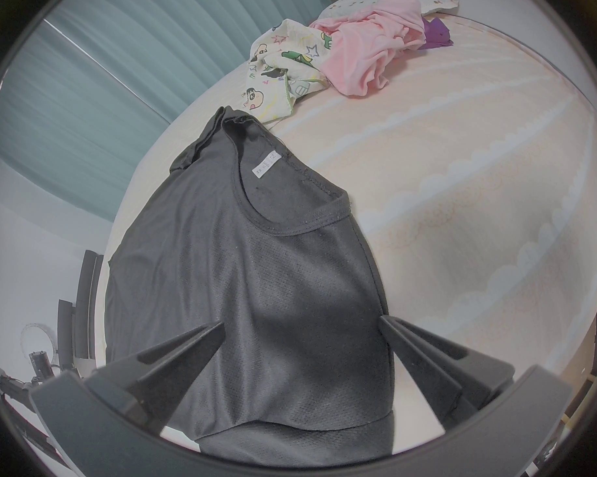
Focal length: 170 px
greater camera distance (point (434, 307), point (370, 97)) ... Point (370, 97)
point (381, 141) compared to point (217, 164), nearer ... Point (381, 141)
sensor-to-point (153, 142) distance ... 109 cm
